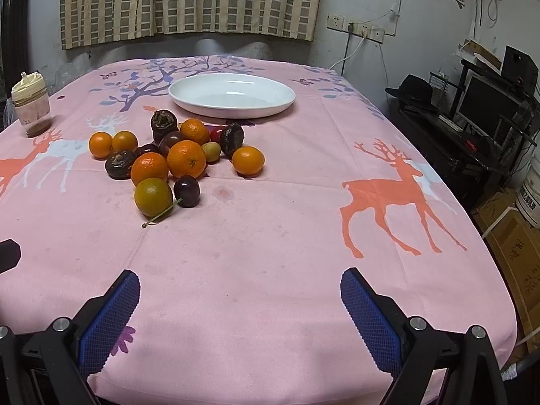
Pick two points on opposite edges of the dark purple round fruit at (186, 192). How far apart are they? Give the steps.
Actual span ≈ 3.2 cm
Opposite edges: (186, 175), (186, 207)
Span in pixels = 207 - 175 = 32 px
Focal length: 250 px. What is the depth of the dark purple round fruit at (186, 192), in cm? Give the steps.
Depth = focal length · actual span / span in pixels = 250 · 3.2 / 32 = 25.0 cm
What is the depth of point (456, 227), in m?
0.238
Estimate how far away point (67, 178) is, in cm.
27.5
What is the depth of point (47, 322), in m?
0.133
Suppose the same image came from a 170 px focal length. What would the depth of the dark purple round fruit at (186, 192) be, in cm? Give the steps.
Depth = focal length · actual span / span in pixels = 170 · 3.2 / 32 = 17.0 cm
